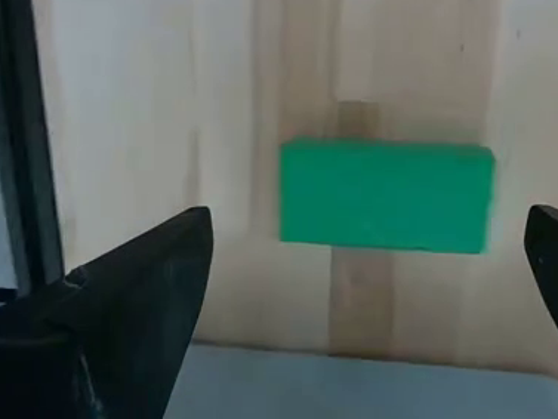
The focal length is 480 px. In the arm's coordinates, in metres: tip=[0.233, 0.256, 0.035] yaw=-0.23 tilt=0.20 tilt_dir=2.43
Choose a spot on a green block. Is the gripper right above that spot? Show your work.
Green block: at (385, 196)
Where the gripper would land: (390, 188)
Gap right in the image ~ -0.001 m
Gap up in the image ~ -0.002 m
Image right, in the arm's axes = (cos(yaw), sin(yaw)) = (cos(-0.23), sin(-0.23)) = (0.974, -0.228)
Image up, in the arm's axes = (-sin(yaw), cos(yaw)) = (0.228, 0.974)
Move = gap right * image right + gap up * image up = -0.001 * (0.974, -0.228) + (-0.002) * (0.228, 0.974) = (-0.001, -0.002) m
Goal = tip + move = (0.233, 0.256) + (-0.001, -0.002) = (0.232, 0.254) m
Distance to move = sqrt((-0.001)**2 + (-0.002)**2) = 0.002 m
Lined up (within 0.02 m)? 0.002 < 0.02, so yes
